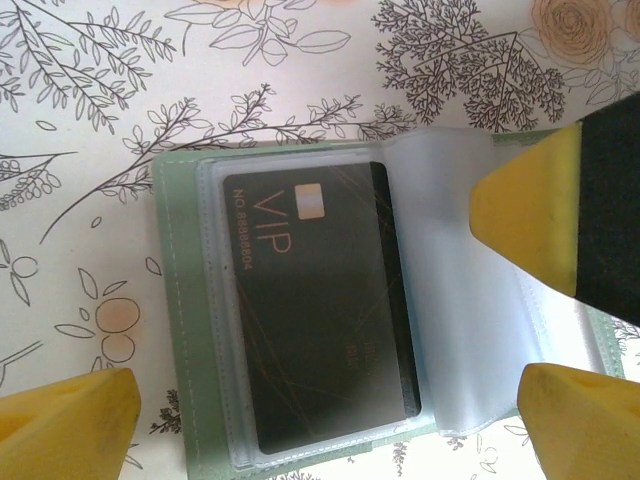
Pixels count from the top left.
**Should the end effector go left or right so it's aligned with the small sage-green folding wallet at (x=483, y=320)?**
Right.

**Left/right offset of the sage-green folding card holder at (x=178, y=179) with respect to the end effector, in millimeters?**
Left 48 mm.

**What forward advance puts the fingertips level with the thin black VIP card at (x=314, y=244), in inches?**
Approx. 1.6 in.

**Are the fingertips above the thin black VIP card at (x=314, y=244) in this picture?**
No.

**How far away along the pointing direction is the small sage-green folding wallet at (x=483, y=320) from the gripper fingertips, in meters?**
Approx. 0.031 m.

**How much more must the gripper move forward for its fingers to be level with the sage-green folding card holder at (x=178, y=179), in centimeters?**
Approx. 5.0 cm.

